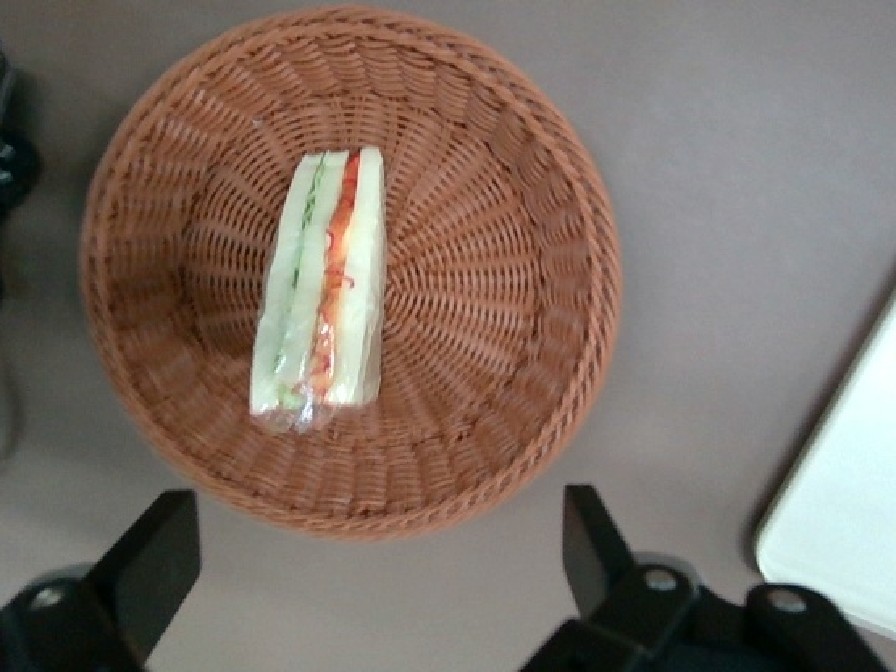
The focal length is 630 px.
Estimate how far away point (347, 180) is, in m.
0.327
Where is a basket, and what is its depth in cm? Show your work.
Position in the image: (506, 283)
Edges: (84, 290), (618, 255)
Size in pixels = √((618 - 84)² + (290 - 255)²) = 535 px
Physical size ≈ 29.1 cm
Depth = focal length · physical size / size in pixels = 630 · 29.1 / 535 = 34.3 cm
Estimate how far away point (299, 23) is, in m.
0.312
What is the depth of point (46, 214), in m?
0.388
